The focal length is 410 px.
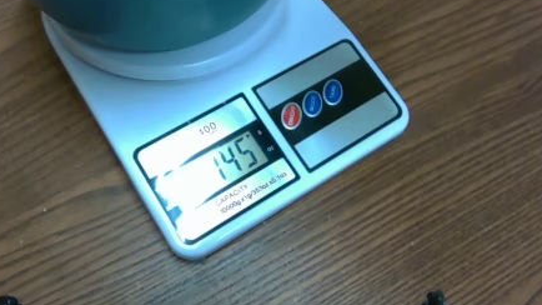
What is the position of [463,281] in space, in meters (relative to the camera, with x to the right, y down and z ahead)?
(0.099, 0.067, 0.216)

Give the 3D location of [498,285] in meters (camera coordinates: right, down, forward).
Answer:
(0.117, 0.069, 0.218)

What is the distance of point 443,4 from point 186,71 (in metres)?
0.193

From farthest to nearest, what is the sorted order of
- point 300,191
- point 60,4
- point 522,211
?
point 522,211, point 300,191, point 60,4

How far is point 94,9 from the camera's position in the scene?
0.501 feet

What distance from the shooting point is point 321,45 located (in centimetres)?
24.1

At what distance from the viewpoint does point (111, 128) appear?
203 millimetres

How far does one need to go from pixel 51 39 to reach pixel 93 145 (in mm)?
64

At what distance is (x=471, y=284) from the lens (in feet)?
0.710

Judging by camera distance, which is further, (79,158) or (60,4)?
(79,158)

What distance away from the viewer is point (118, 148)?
199 mm

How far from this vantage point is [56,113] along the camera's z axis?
0.224 metres

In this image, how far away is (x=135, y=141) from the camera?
201 millimetres

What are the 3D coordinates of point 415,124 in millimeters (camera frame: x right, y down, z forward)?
(85, -16, 253)

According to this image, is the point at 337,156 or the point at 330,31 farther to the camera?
the point at 330,31

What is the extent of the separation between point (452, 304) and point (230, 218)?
0.121 metres

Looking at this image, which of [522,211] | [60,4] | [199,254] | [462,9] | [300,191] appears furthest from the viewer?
[462,9]

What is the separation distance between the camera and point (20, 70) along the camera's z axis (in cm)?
23.3

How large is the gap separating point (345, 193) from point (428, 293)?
65 mm

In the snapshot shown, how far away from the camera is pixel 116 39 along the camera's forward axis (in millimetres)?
178

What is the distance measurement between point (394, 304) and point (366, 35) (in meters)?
0.168

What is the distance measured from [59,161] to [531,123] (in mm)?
280

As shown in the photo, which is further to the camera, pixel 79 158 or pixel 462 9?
pixel 462 9
